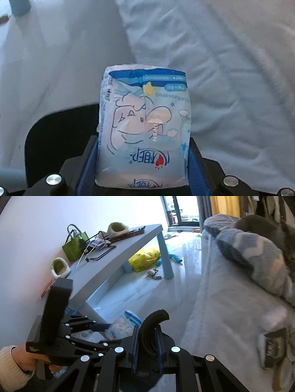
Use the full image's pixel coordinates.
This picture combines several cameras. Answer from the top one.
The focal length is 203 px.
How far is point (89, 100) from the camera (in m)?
0.56
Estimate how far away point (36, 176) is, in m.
0.22
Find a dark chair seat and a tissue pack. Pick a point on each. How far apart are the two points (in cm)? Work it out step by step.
Dark chair seat: pixel (57, 129), depth ≈ 24.9 cm
Tissue pack: pixel (144, 125), depth ≈ 10.8 cm
Offset in the image plane ≈ 11.7 cm
Depth offset = 24.9 − 10.8 = 14.1 cm
Total distance = √(offset in the image plane² + depth offset²) = √(11.7² + 14.1²) = 18.3 cm
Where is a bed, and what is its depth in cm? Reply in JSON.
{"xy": [209, 36], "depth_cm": 22.2}
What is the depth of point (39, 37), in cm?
63.0
